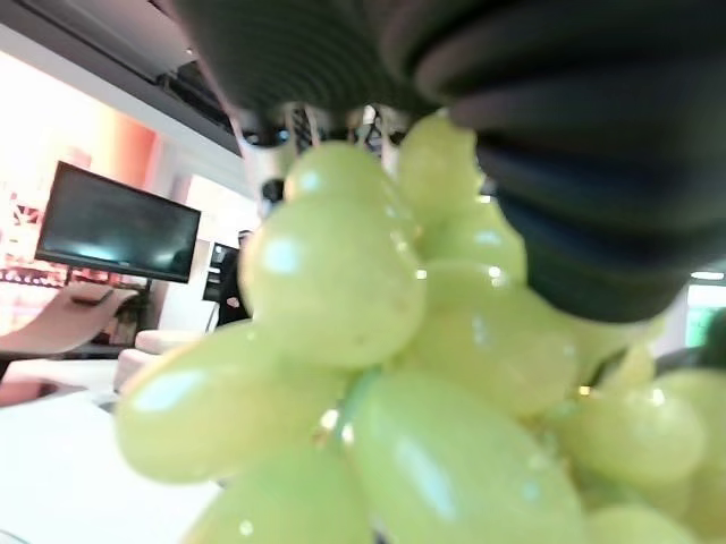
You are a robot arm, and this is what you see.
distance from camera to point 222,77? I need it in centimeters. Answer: 6.2 cm
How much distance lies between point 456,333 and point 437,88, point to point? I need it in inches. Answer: 1.5 in
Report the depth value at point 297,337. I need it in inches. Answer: 2.4 in
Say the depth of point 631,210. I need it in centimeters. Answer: 4.3 cm
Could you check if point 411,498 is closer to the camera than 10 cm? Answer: yes
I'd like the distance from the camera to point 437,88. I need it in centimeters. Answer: 4.8 cm
